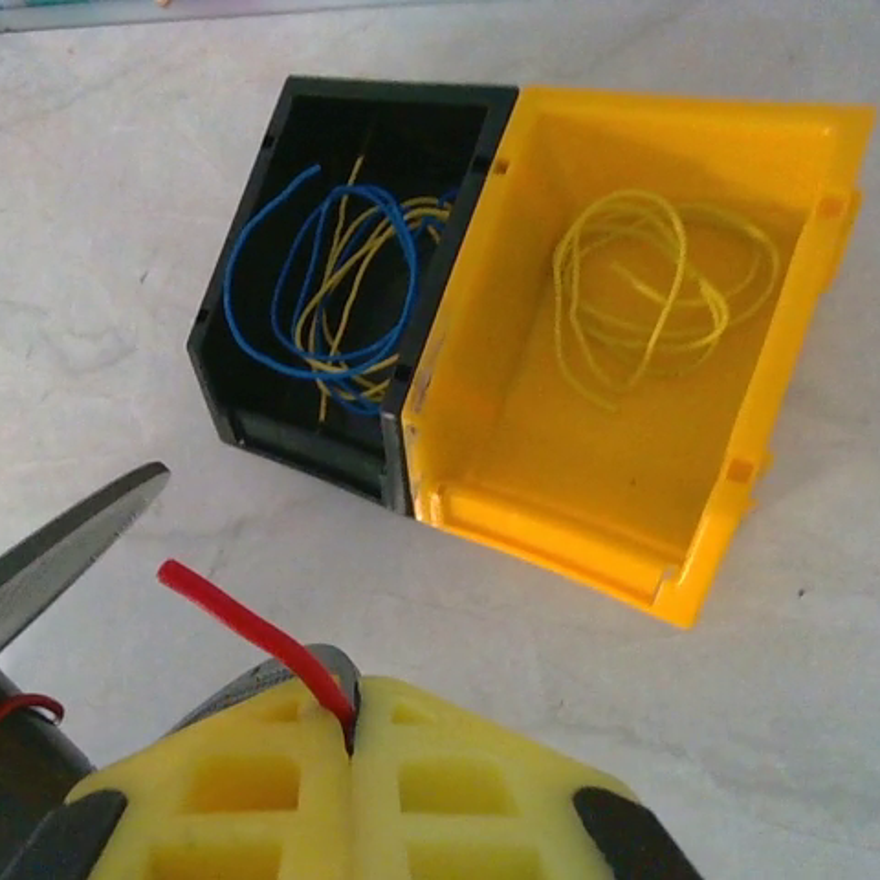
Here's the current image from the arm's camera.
So how far away from us is the black plastic bin at column 428, row 138 in this picture? Give it in inches. Number only.
Answer:
13.0
I'm about to grab the yellow plastic bin at column 624, row 495. How wide is it? Give it in inches. Number only.
Answer:
4.6
What size is the yellow plastic bin at column 624, row 495 along its longest edge? Give it in inches. Number only.
Answer:
7.1
What's the distance from my viewpoint to the yellow plastic bin at column 624, row 495? Give it in inches. Number only.
Answer:
12.1
